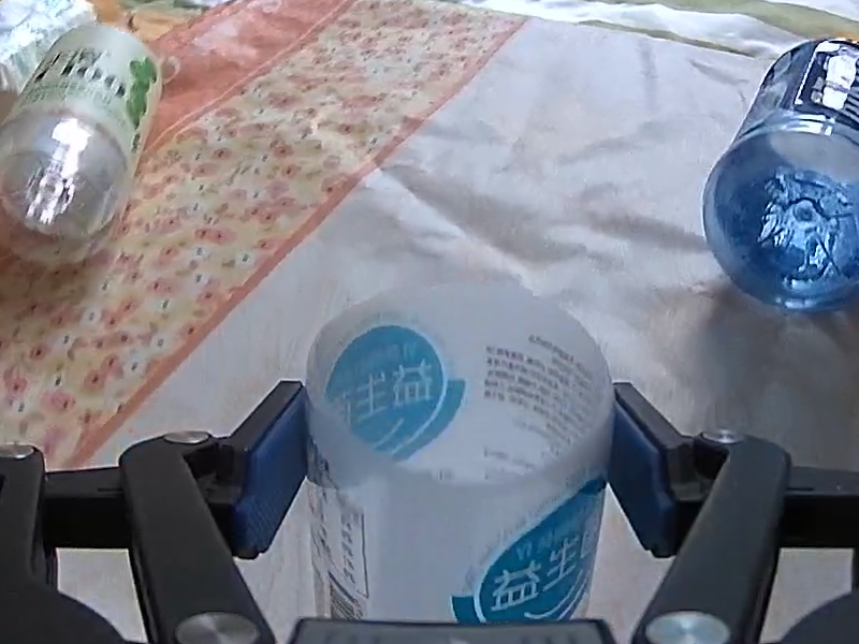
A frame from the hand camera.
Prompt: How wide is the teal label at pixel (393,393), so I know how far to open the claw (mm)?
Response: 17 mm

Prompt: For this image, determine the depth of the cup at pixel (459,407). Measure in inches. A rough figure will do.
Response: 4 in

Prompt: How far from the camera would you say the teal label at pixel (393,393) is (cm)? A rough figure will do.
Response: 11 cm

